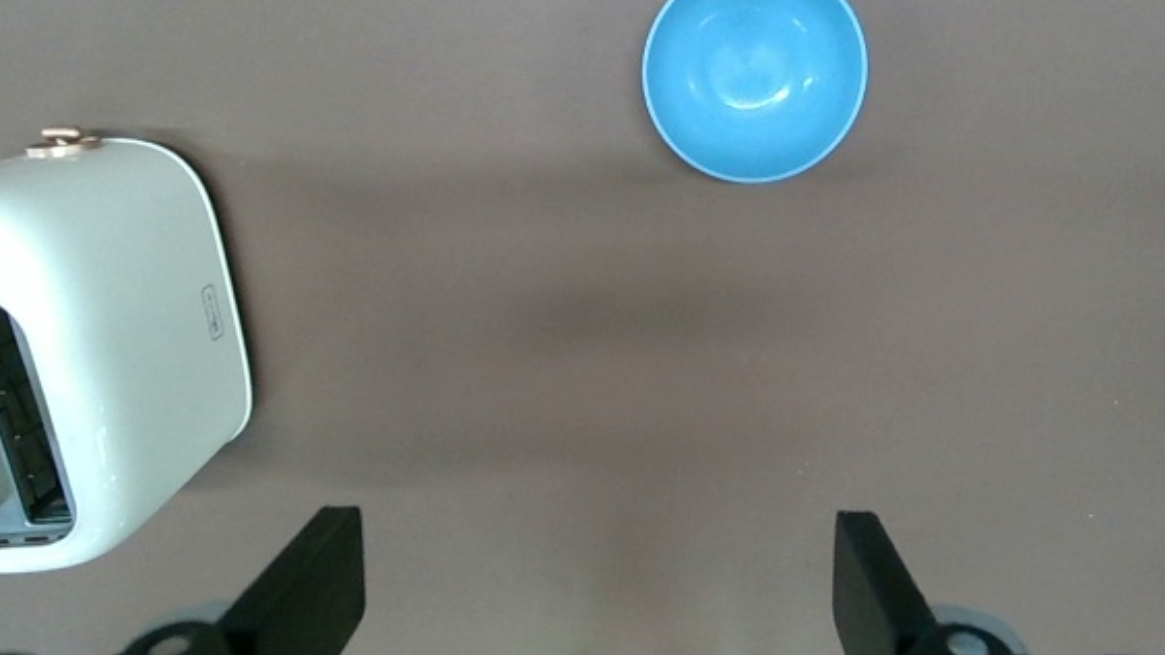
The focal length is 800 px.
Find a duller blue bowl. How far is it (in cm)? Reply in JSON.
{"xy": [754, 63], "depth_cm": 51.5}
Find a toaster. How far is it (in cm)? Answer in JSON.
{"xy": [116, 356], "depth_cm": 43.6}
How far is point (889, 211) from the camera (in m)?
0.556
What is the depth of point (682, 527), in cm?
62.6
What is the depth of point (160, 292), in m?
0.480
